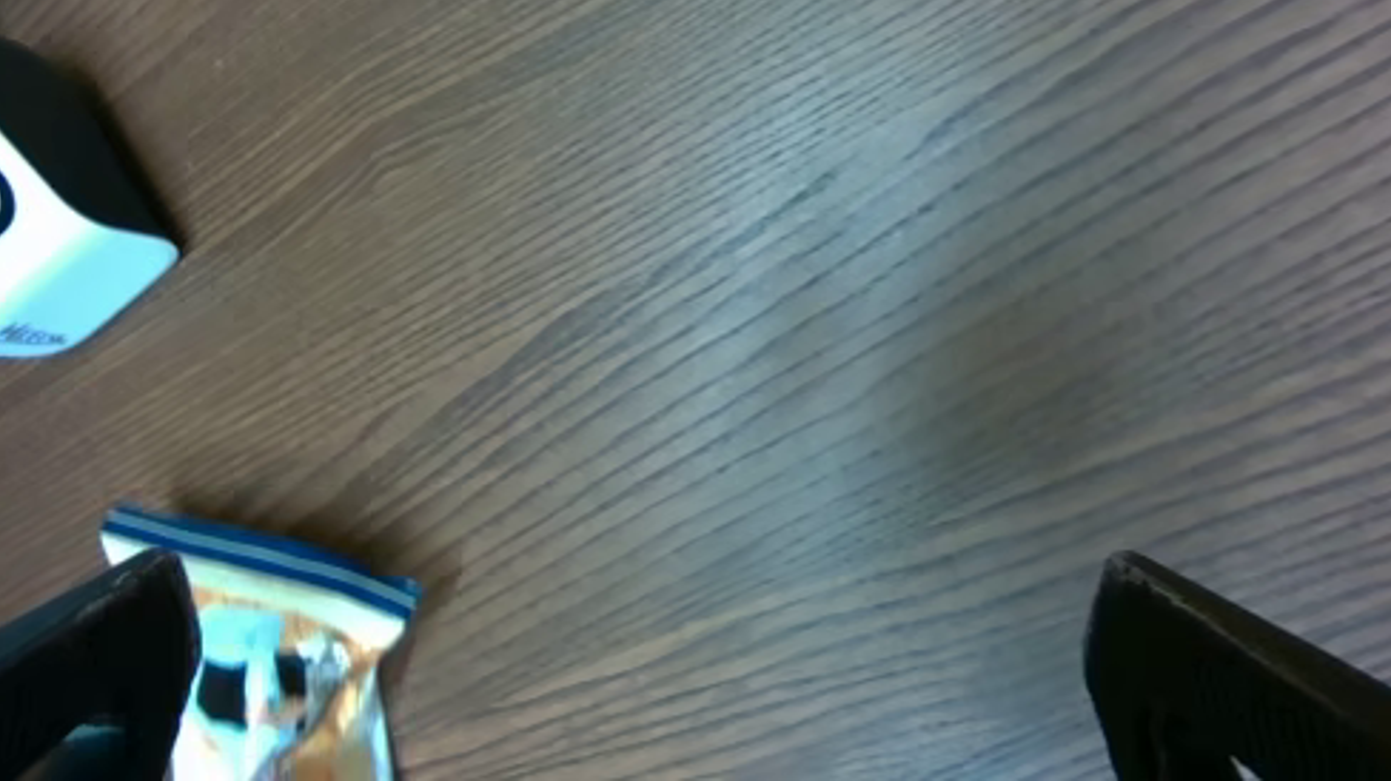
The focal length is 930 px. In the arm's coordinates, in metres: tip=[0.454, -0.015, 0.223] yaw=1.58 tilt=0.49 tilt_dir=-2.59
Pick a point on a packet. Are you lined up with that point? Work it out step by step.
Packet: at (306, 619)
Where the gripper would land: (817, 359)
Error right in the picture ≈ -0.189 m
Error up in the picture ≈ -0.104 m
Picture right, in the arm's axes = (cos(yaw), sin(yaw)) = (cos(1.58), sin(1.58)) = (-0.009, 1.000)
Picture up, in the arm's axes = (-sin(yaw), cos(yaw)) = (-1.000, -0.009)
Move = error right × picture right + error up × picture up = -0.189 × (-0.009, 1.000) + (-0.104) × (-1.000, -0.009) = (0.106, -0.188) m
Goal = tip + move = (0.454, -0.015) + (0.106, -0.188) = (0.560, -0.203) m
Distance to move = √(0.106² + (-0.188)²) = 0.216 m
Lined up (within 0.02 m)? 0.216 ≥ 0.02, so no
